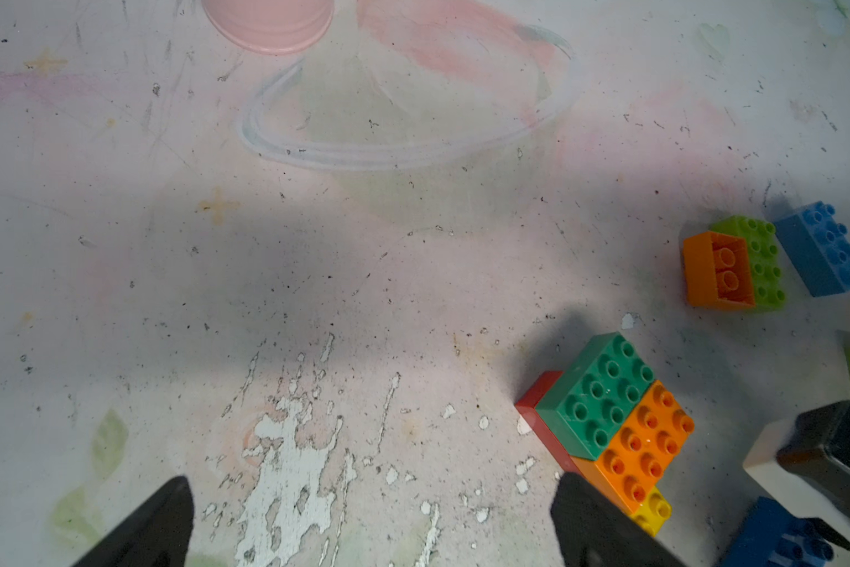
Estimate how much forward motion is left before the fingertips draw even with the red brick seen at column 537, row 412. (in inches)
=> roughly 3.7 in
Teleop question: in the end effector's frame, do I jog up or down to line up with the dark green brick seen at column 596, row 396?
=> down
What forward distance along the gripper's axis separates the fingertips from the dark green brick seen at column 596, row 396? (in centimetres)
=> roughly 8.9 cm
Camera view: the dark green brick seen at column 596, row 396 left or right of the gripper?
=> right
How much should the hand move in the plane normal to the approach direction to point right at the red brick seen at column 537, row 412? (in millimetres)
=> right: 94 mm and down: 78 mm
